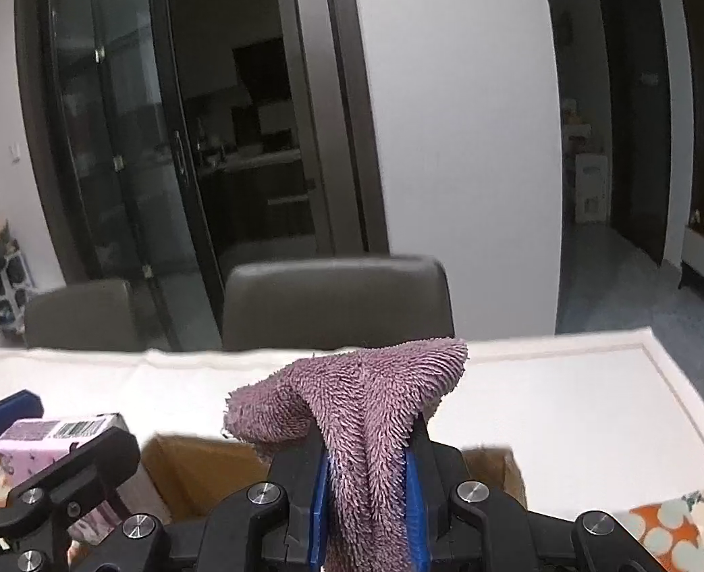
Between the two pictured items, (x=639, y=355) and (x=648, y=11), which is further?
(x=648, y=11)

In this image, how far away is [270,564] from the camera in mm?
64

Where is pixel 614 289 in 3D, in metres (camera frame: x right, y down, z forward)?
(1.483, 0.005, 2.024)

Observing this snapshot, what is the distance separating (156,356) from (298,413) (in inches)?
24.28

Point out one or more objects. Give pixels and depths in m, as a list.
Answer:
- tissue pack [48,436]: 0.114 m
- fuzzy mauve towel [364,419]: 0.101 m

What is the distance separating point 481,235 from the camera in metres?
1.292

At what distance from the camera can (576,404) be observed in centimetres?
40.5

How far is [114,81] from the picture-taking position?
135.6 cm

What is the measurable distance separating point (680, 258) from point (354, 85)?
6.854 ft

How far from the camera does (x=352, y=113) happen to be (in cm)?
121.4

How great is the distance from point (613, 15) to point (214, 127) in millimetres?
3388

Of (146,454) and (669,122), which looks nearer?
(146,454)

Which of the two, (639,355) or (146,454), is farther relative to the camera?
(639,355)

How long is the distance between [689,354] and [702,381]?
191mm

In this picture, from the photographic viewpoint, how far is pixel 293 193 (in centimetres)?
323.7

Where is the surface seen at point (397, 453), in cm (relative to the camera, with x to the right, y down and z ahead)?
(1.1, 4.0, 9.3)

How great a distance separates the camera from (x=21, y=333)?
5.139ft

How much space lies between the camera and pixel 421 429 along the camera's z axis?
10.1 cm
